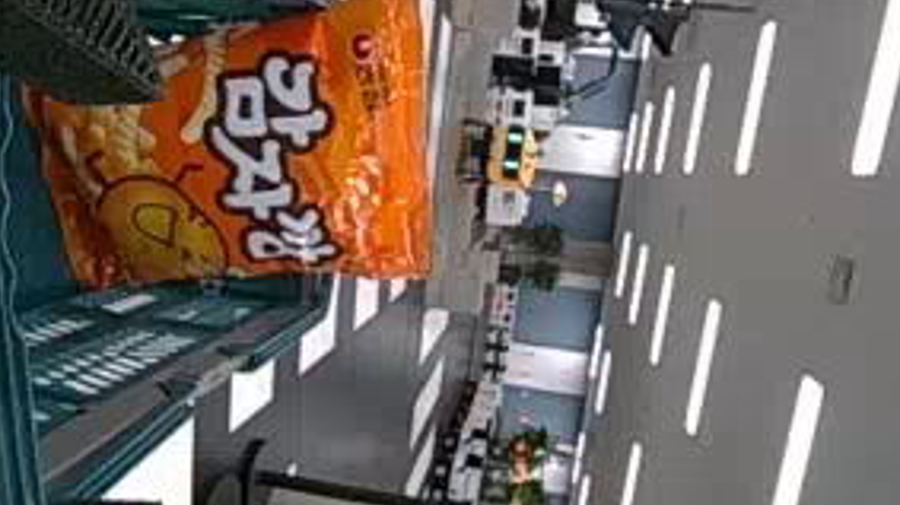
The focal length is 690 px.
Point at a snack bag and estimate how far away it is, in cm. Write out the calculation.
Location: (243, 179)
Opposite edges: (62, 220), (422, 125)
Size in pixels = √((422 − 62)² + (220 − 125)²) = 372 px
Actual size ≈ 22.1 cm
Distance = focal length × actual size / size in pixels = 690 × 22.1 / 372 = 41.0 cm
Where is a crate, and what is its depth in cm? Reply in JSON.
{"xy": [23, 379], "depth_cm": 19.3}
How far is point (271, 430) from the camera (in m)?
3.02
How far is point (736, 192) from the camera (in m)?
6.05
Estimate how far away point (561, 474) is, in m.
12.62
